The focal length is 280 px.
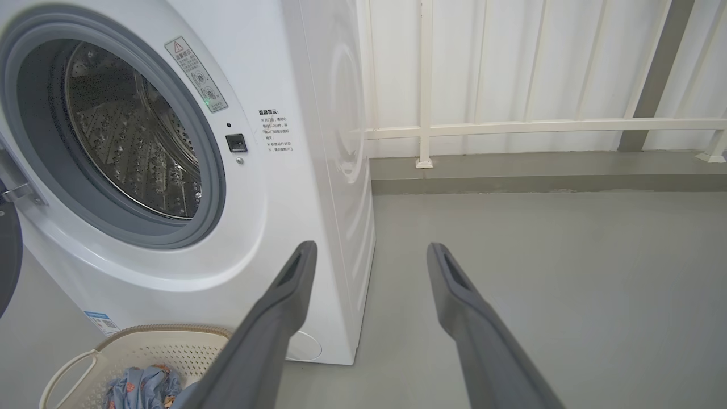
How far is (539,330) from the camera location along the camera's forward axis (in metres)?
0.565

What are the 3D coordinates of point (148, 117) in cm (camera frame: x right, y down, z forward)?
(-53.1, -21.1, 66.7)

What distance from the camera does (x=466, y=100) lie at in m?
1.064

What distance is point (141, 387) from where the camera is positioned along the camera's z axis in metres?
0.466

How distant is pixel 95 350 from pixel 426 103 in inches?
43.75

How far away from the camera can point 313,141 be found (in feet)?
1.065

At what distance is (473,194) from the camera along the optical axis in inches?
42.37

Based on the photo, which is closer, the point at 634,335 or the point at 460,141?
the point at 634,335

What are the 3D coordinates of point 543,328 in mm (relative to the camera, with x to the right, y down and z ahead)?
(374, 260, 569)

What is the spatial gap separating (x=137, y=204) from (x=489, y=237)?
879 millimetres

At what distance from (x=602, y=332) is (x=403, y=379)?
413 mm

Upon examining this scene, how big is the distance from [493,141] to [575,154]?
0.336m

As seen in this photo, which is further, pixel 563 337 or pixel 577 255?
pixel 577 255

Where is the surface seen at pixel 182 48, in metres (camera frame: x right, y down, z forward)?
(-0.195, -0.166, 0.290)

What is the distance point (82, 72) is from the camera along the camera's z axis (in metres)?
0.429

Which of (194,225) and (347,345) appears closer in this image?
(194,225)

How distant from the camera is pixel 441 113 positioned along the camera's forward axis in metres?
1.102

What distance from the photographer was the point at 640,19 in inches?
33.88

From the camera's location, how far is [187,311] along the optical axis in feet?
1.644

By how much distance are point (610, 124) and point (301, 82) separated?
1.228m

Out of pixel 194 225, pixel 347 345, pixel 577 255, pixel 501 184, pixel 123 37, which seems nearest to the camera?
pixel 123 37

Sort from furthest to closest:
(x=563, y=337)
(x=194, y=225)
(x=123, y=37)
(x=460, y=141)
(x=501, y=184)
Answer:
1. (x=460, y=141)
2. (x=501, y=184)
3. (x=563, y=337)
4. (x=194, y=225)
5. (x=123, y=37)

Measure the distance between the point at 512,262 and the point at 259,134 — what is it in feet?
2.342
